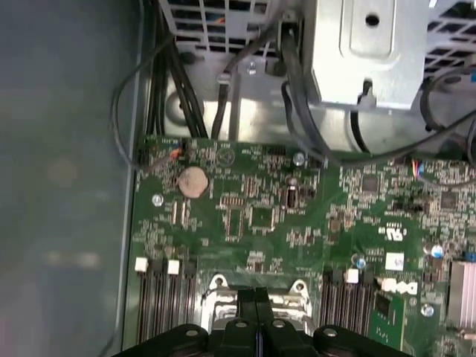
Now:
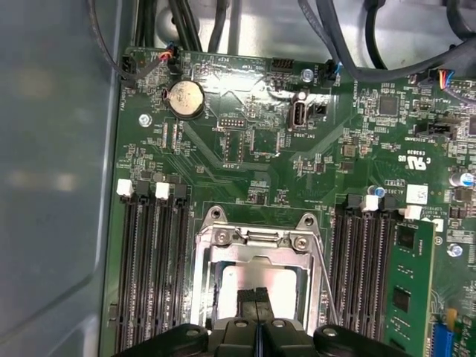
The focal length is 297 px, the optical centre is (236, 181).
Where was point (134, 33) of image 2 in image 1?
[146, 117]
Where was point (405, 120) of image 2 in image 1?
[385, 197]
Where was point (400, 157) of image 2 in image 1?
[380, 229]
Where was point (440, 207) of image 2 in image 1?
[415, 272]
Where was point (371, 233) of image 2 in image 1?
[354, 297]
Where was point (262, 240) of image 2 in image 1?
hidden
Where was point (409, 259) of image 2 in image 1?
[385, 325]
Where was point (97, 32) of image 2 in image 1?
[119, 142]
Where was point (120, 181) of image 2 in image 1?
[137, 259]
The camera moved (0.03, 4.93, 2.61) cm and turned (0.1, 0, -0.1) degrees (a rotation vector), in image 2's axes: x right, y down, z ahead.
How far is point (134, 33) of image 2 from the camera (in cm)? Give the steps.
In image 1: (146, 117)
Lens distortion: small
Corrected for the turn = (146, 117) rotated by (-0.1, 0, 0.1) degrees = (146, 117)
Parallax in y = 117 - 33 = 84 px
Pixels from centre = 117 - 181 = -64 px
Depth = (focal length * move down - pixels from centre * move ahead) / parallax = (297 * 4.93 - (-64) * 2.61) / 84 = (1464.21 - (-167.04)) / 84 = 1631.25 / 84 = 19.4 cm
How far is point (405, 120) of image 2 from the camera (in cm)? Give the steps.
In image 1: (385, 197)
Lens distortion: small
Corrected for the turn = (385, 197) rotated by (-0.1, 0, 0.1) degrees = (385, 198)
Parallax in y = 198 - 120 = 78 px
Pixels from centre = 198 - 181 = 17 px
Depth = (focal length * move down - pixels from centre * move ahead) / parallax = (297 * 4.93 - 17 * 2.61) / 78 = (1464.21 - 44.37) / 78 = 1419.84 / 78 = 18.2 cm
